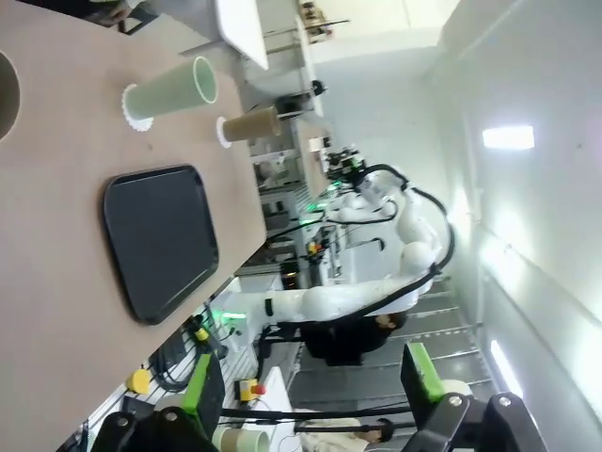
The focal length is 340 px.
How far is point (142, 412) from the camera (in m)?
0.622
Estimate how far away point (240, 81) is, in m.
3.789
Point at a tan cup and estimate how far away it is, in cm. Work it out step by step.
Position in the image: (260, 122)
Opposite edges: (249, 112), (253, 138)
Size in pixels = √((253 - 249)² + (138 - 112)²) = 26 px
Real size ≈ 7.4 cm
Distance = focal length × real size / size in pixels = 340 × 7.4 / 26 = 96.8 cm
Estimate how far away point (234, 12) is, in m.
1.205
